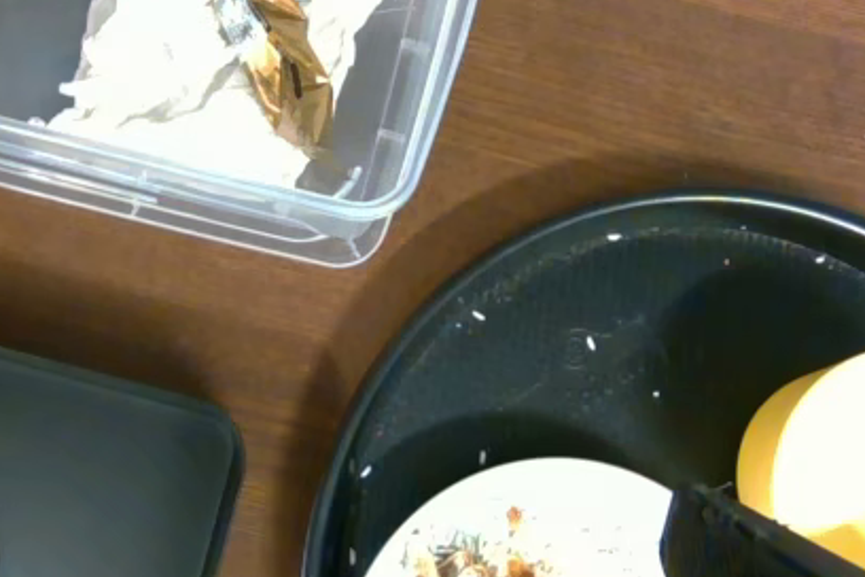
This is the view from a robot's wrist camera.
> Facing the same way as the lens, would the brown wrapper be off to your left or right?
left
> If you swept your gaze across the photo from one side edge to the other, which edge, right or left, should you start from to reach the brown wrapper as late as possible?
right
